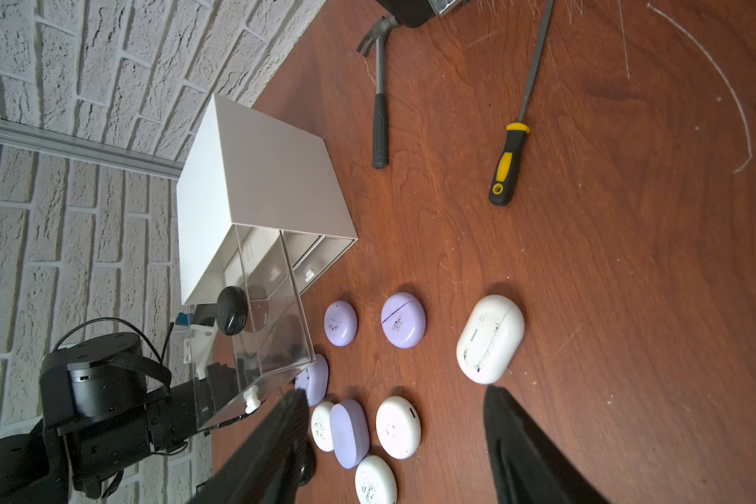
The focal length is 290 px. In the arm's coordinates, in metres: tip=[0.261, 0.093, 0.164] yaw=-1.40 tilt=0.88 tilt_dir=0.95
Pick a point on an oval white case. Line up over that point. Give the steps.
Oval white case: at (495, 326)
Where the gripper would land: (536, 337)
Offset right in the image ≈ -0.022 m
Offset up in the image ≈ 0.008 m
Image right, in the arm's axes = (cos(yaw), sin(yaw)) = (cos(-1.40), sin(-1.40)) = (0.170, -0.985)
Image up, in the arm's axes = (-sin(yaw), cos(yaw)) = (0.985, 0.170)
Move = offset right × image right + offset up × image up = -0.022 × (0.170, -0.985) + 0.008 × (0.985, 0.170) = (0.004, 0.023) m
Target = tip + move = (0.261, 0.093) + (0.004, 0.023) = (0.265, 0.116) m
Length of the move = √(0.004² + 0.023²) = 0.023 m
Lined up before moving (within 0.02 m)? 0.023 ≥ 0.02, so no
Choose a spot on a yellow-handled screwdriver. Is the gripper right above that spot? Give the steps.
Yellow-handled screwdriver: at (501, 192)
Where the gripper would land: (536, 337)
Offset right in the image ≈ -0.018 m
Offset up in the image ≈ 0.104 m
Image right, in the arm's axes = (cos(yaw), sin(yaw)) = (cos(-1.40), sin(-1.40)) = (0.170, -0.985)
Image up, in the arm's axes = (-sin(yaw), cos(yaw)) = (0.985, 0.170)
Move = offset right × image right + offset up × image up = -0.018 × (0.170, -0.985) + 0.104 × (0.985, 0.170) = (0.099, 0.035) m
Target = tip + move = (0.261, 0.093) + (0.099, 0.035) = (0.360, 0.128) m
Length of the move = √(0.099² + 0.035²) = 0.105 m
Lined up (within 0.02 m)? 0.105 ≥ 0.02, so no
